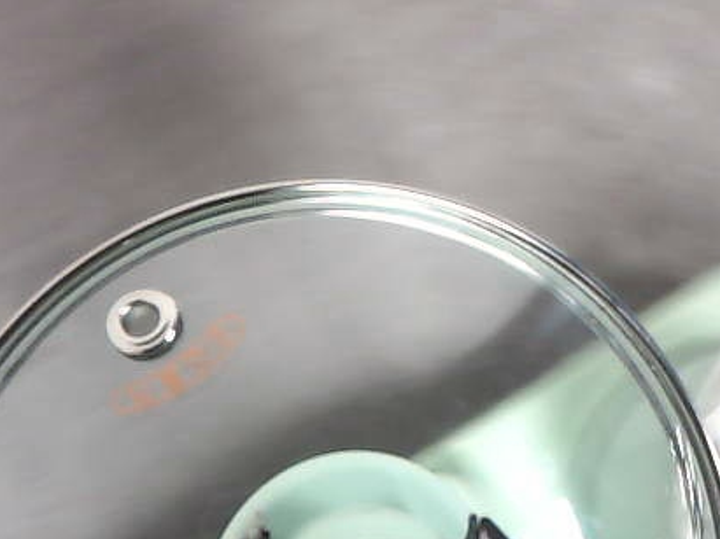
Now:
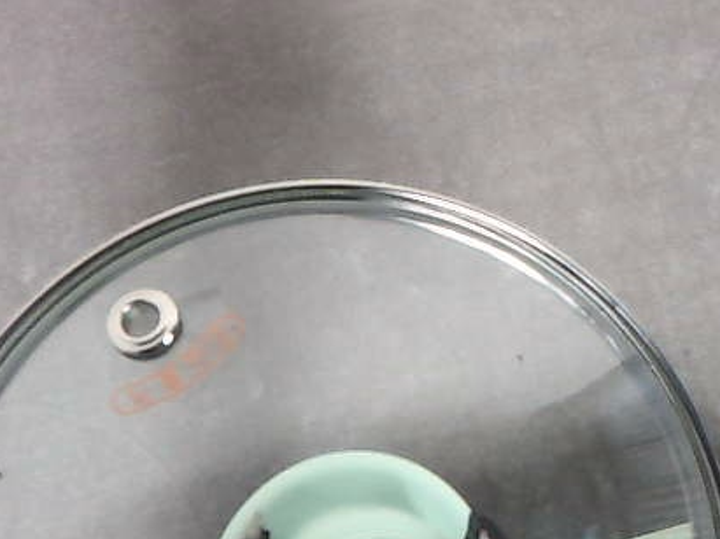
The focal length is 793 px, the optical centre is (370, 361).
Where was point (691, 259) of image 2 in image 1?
hidden
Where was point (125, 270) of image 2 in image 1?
moved
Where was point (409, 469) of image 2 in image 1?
moved
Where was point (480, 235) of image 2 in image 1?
moved
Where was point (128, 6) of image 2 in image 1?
out of view
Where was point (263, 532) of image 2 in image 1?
on the gripper
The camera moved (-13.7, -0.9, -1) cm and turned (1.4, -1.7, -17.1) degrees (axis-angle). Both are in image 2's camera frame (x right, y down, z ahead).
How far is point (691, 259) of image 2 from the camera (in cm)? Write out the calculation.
Same point in image 1: hidden, so can't triangulate
Depth ≈ 38.0 cm
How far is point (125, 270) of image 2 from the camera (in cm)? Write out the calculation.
Same point in image 1: it moved, so can't triangulate
Depth ≈ 14.9 cm
